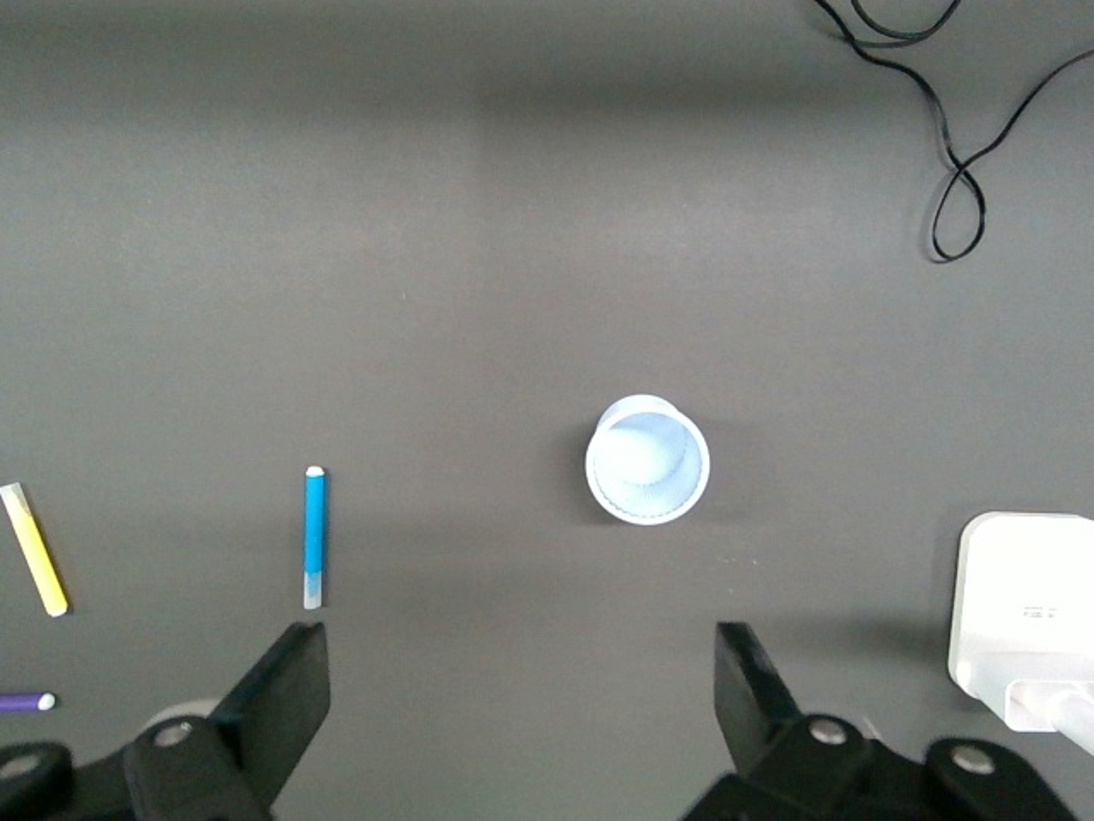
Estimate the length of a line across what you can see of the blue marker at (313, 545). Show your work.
Physical size ≈ 13.6 cm
Edge pixels: (312, 608), (315, 466)
Size in pixels = √((315 − 312)² + (608 − 466)²) = 142 px
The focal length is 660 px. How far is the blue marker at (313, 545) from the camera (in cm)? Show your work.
Distance from the camera = focal length × physical size ÷ size in pixels = 660 × 13.6 ÷ 142 = 63.2 cm
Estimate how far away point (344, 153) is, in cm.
56.4
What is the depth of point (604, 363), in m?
0.575
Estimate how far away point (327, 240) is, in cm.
57.5
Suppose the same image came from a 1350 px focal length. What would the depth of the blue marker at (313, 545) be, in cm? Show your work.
Distance from the camera = focal length × physical size ÷ size in pixels = 1350 × 13.6 ÷ 142 = 129.3 cm
